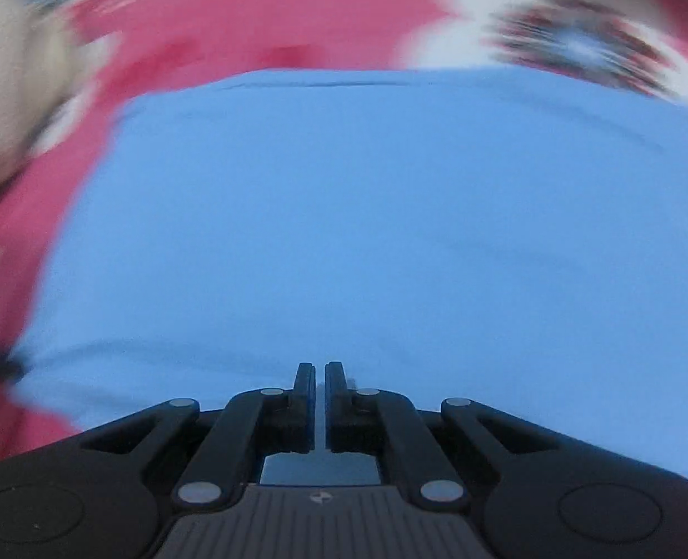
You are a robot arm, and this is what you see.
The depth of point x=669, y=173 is 164 mm.
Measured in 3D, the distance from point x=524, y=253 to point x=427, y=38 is 158 mm.
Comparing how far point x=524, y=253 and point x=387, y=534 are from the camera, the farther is point x=524, y=253.
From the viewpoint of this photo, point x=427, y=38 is 236 mm away.
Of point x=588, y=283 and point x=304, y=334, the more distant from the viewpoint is point x=304, y=334.
